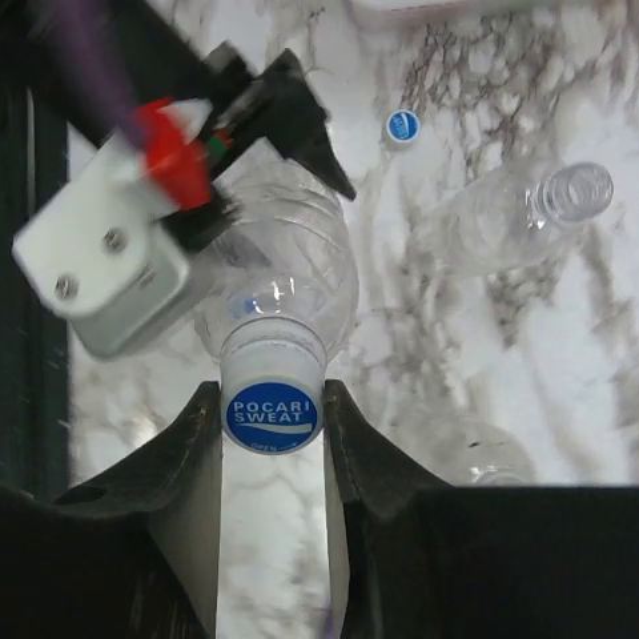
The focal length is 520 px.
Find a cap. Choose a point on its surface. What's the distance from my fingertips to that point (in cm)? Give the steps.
Where the fingertips would meet: pixel (277, 391), depth ~ 14.9 cm
Cap: pixel (273, 356), depth ~ 12.9 cm
Forward = object depth - fingertip depth = 12.9 - 14.9 = -2.0 cm
Right of the fingertips ~ 0.0 cm
Down from the fingertips ~ -1.1 cm
Distance = sqrt(forward**2 + right**2 + down**2) = sqrt((-2.0)**2 + 0.0**2 + (-1.1)**2) = 2.3 cm
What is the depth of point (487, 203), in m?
0.303
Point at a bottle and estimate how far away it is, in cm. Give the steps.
Position in the image: (525, 209)
Edges: (491, 170), (545, 258)
Apparent size = sqrt((545 - 491)**2 + (258 - 170)**2) = 103 px
Actual size ~ 6.0 cm
Distance = focal length * actual size / apparent size = 520 * 6.0 / 103 = 30.3 cm
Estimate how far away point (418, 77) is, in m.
0.456
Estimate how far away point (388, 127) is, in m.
0.440
